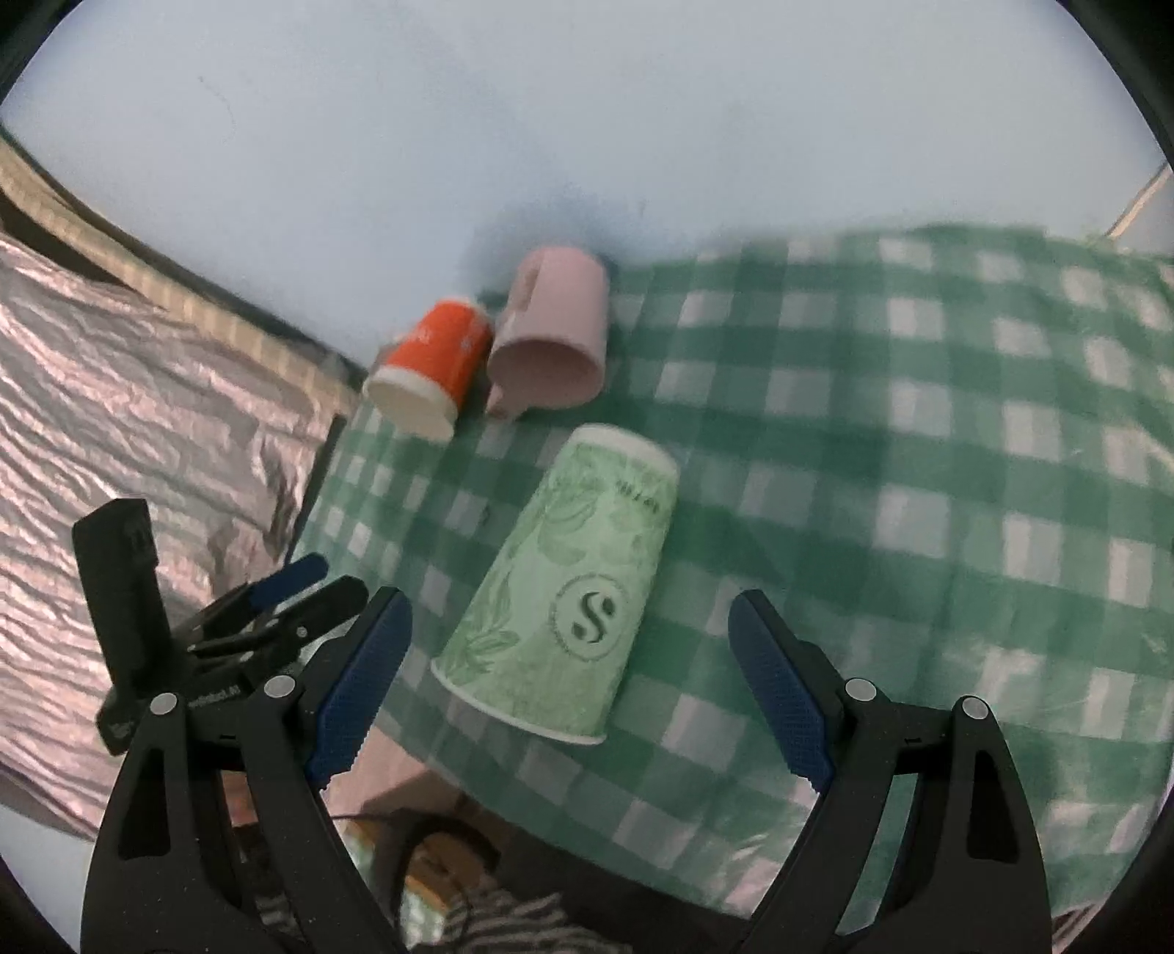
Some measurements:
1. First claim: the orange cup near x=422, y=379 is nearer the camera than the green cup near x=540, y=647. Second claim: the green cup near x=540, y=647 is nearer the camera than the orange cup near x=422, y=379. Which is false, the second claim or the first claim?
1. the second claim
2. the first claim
2.
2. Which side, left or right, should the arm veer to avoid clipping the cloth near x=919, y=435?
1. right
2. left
2.
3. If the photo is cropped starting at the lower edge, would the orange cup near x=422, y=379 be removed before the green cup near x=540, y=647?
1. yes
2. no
2.
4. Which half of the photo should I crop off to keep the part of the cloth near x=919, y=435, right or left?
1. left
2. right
1.
